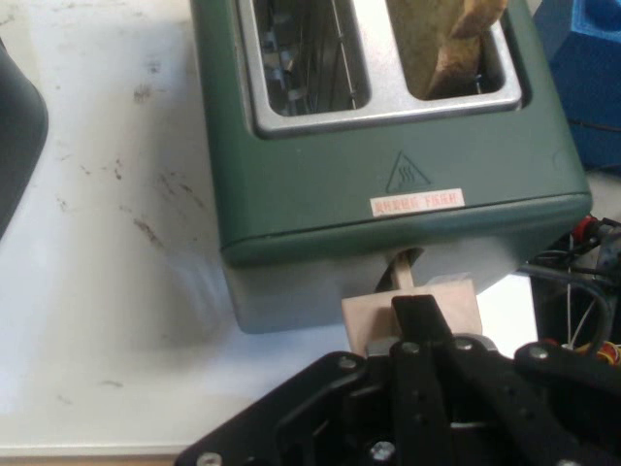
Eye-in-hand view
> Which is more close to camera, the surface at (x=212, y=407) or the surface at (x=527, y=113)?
the surface at (x=527, y=113)
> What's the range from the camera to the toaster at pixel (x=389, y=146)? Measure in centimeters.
about 19.1 cm
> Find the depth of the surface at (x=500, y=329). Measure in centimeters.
about 33.8 cm
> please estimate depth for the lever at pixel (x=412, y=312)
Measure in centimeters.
about 16.6 cm
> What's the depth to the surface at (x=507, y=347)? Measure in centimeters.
about 33.4 cm
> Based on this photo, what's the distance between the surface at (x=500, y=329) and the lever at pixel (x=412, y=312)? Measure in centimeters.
about 19.2 cm
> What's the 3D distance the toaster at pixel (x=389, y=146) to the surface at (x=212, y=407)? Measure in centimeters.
about 19.0 cm
